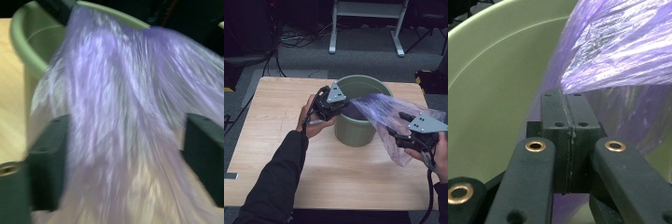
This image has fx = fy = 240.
Out of the bin at (474, 100) and the bag at (661, 34), which one is the farther away? Answer: bin
How far is the spot at (578, 190) from where the picture was taken (millimetres)? Digits only. Answer: 90
how about the spot at (521, 22), is it farther than 300 mm from the camera
True or false? Answer: false
Please compare the spot at (479, 134) and the spot at (607, 46) and say which is nearer to the camera. Answer: spot at (607, 46)
Compute the depth of the spot at (535, 158) in camera coordinates. In millimetres, please. Digits only. Answer: 68
Is the spot at (618, 221) less than 200 mm out from the lens? True or false? Answer: true
